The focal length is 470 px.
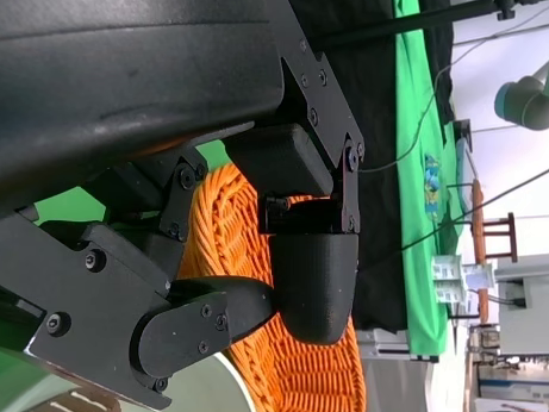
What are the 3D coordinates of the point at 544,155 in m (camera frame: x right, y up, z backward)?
(1.049, 0.196, -1.774)

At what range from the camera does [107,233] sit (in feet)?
0.29

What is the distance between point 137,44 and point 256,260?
37.0cm

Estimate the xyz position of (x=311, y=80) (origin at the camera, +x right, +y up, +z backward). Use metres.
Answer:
(0.009, 0.032, -0.120)

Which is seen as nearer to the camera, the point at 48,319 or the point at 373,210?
the point at 48,319

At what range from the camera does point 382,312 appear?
3.191 feet

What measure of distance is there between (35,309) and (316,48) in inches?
31.58

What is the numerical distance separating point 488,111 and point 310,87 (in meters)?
1.92

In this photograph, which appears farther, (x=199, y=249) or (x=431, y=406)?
(x=431, y=406)

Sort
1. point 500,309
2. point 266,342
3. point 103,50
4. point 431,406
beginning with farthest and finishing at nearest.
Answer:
point 500,309 → point 431,406 → point 266,342 → point 103,50

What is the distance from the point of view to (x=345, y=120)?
13.7 centimetres

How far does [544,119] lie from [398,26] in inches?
31.66

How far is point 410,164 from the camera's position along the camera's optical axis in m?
0.86

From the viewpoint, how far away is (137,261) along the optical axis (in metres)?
0.10

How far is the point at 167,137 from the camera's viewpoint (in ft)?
0.24

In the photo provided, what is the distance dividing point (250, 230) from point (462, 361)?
55.26 inches

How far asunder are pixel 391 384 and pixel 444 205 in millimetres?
1894

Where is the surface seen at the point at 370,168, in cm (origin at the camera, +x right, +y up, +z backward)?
(17.9, 6.9, -86.8)

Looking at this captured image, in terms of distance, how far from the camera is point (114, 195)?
0.12 m

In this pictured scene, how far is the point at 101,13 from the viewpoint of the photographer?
0.06 m

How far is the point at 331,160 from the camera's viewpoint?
126 millimetres

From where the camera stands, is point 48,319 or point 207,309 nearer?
point 48,319

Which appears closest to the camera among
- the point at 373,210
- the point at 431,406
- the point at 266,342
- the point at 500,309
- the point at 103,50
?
the point at 103,50
